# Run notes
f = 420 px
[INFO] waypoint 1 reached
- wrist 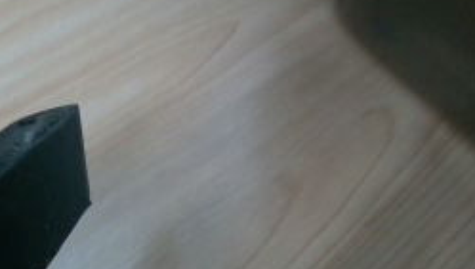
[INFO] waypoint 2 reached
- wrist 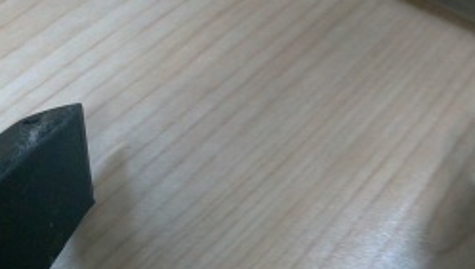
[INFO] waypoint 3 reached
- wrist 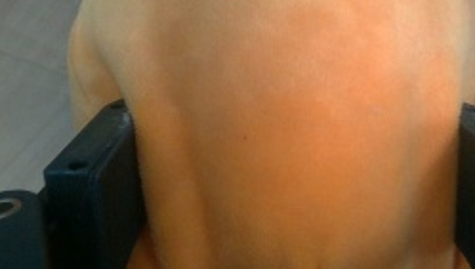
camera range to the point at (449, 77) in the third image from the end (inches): 5.8
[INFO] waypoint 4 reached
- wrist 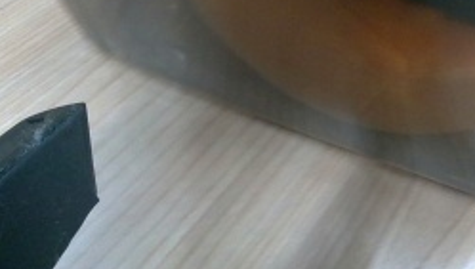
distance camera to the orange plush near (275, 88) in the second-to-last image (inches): 3.2
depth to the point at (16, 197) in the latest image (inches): 2.7
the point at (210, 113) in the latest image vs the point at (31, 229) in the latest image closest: point at (31, 229) in the latest image
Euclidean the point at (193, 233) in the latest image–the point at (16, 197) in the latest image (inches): 2.9
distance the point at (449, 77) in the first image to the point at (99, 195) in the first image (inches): 5.0
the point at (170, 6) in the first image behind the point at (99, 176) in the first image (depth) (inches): 1.3
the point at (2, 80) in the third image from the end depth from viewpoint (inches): 4.3
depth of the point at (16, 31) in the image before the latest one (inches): 7.9
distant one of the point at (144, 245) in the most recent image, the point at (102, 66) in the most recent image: point at (102, 66) in the most recent image
